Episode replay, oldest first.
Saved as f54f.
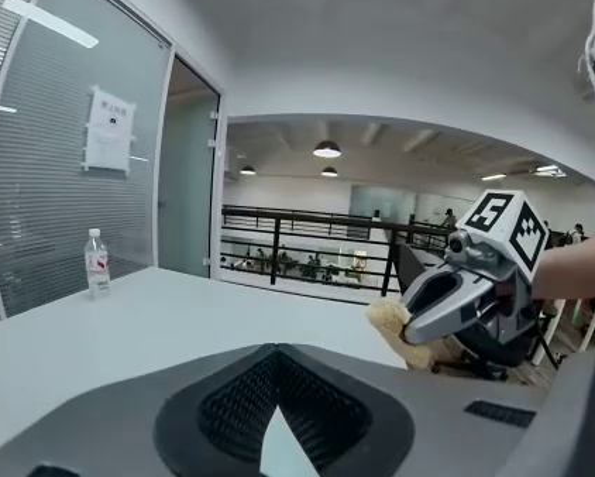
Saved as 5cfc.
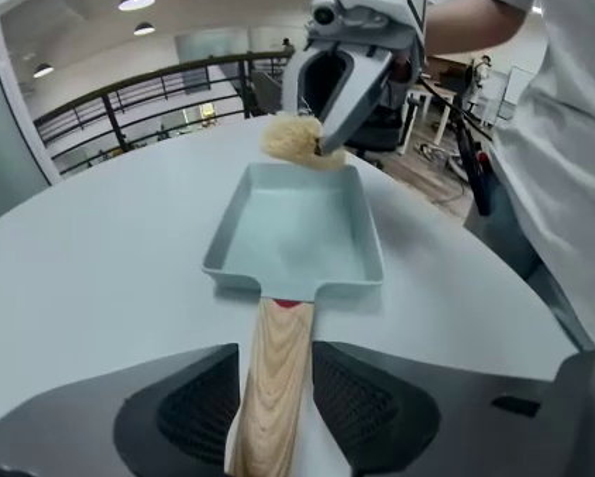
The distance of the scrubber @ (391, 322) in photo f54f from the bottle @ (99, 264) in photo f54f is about 0.73 meters.
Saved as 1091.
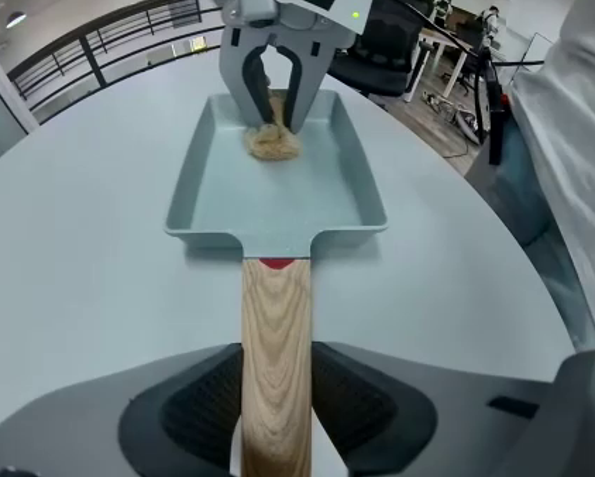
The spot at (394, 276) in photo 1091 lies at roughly 0.16 meters from the camera.
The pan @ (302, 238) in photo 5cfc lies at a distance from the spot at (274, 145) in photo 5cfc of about 0.12 meters.
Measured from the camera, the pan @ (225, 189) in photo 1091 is 0.19 meters away.
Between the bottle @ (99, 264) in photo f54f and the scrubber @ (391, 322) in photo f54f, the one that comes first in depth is the scrubber.
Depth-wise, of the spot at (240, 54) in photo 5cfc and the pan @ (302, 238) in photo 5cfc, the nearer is the pan @ (302, 238) in photo 5cfc.
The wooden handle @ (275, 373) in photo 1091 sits 0.09 meters from the camera.
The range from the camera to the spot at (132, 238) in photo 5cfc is 0.23 meters.
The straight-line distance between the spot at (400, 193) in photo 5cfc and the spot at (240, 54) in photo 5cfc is 2.02 meters.
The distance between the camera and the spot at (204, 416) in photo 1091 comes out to 0.06 meters.
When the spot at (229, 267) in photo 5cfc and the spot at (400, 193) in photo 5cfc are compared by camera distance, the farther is the spot at (400, 193) in photo 5cfc.
